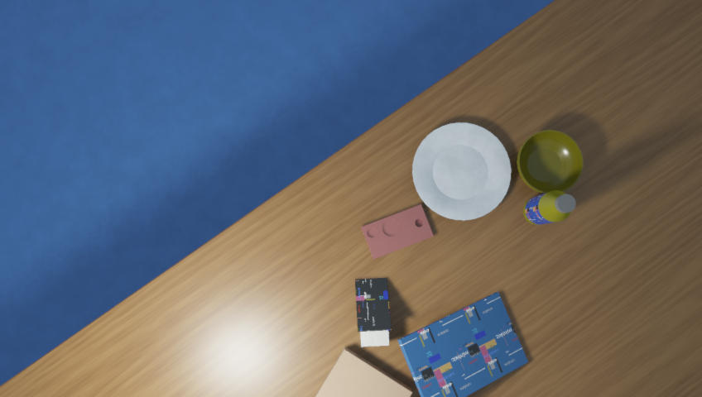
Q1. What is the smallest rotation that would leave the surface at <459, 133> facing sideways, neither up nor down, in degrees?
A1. 72°

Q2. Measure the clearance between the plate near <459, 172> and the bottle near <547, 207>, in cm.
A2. 4 centimetres

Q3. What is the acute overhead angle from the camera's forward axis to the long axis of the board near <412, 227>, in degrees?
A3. 69°

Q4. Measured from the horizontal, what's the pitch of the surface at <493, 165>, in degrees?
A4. 22°

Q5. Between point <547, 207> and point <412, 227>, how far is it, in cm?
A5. 24 centimetres

